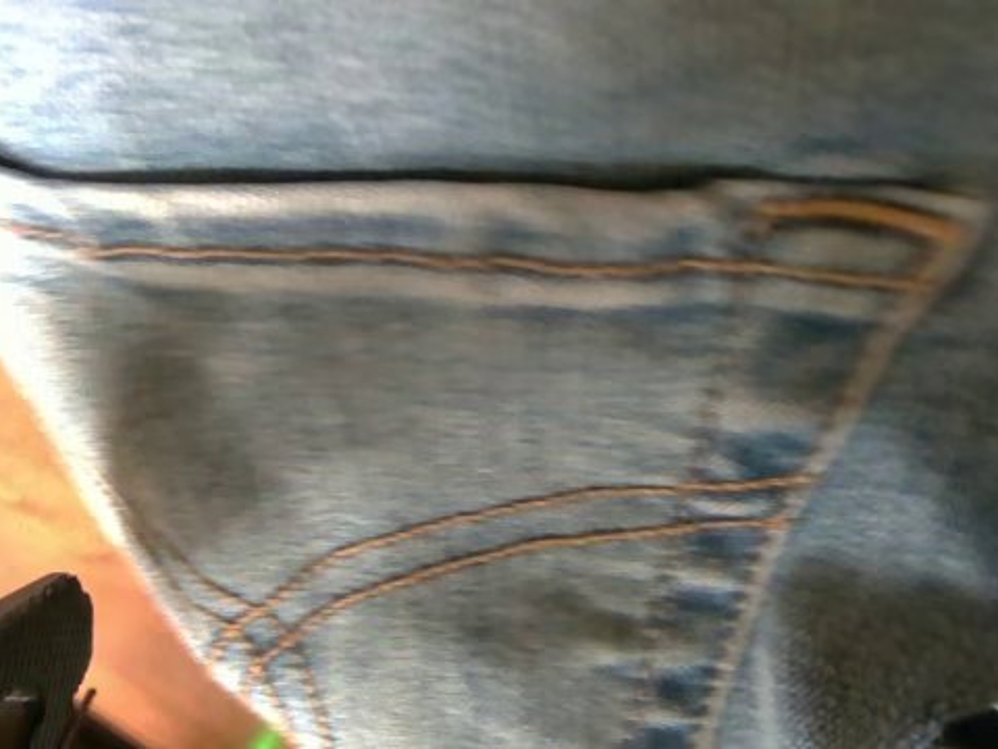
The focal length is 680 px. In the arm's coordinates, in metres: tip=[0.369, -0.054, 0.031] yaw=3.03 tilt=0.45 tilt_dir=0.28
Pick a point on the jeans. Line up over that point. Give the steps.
Jeans: pixel (520, 313)
Where the gripper would land: (491, 455)
Error right in the picture: about 0.002 m
Error up in the picture: about 0.029 m
Picture right, in the arm's axes = (cos(yaw), sin(yaw)) = (cos(3.03), sin(3.03)) = (-0.994, 0.111)
Picture up, in the arm's axes = (-sin(yaw), cos(yaw)) = (-0.111, -0.994)
Move = error right * picture right + error up * picture up = 0.002 * (-0.994, 0.111) + 0.029 * (-0.111, -0.994) = (-0.005, -0.029) m
New position = tip + move = (0.369, -0.054) + (-0.005, -0.029) = (0.364, -0.083) m
Distance to move = sqrt((-0.005)^2 + (-0.029)^2) = 0.029 m
Lined up before moving (within 0.02 m)? 0.029 >= 0.02, so no
